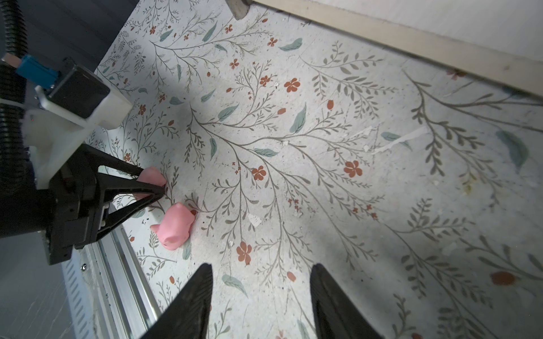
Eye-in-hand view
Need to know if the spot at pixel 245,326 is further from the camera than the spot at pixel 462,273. yes
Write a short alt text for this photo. A robot gripper reaches toward small pink objects on a floral-patterned surface.
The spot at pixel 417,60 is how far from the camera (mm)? 160 millimeters
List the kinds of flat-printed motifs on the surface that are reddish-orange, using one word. Flowers
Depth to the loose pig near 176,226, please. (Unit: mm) 197 millimeters
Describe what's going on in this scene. A pale surface with a pattern of leafy branches and small reddish flowers fills most of the view. On the left, a black robotic gripper is next to small pink objects, one of which seems to be between its fingers. Two dark fingertips also show at the bottom edge, and a pale raised edge runs along the top right.
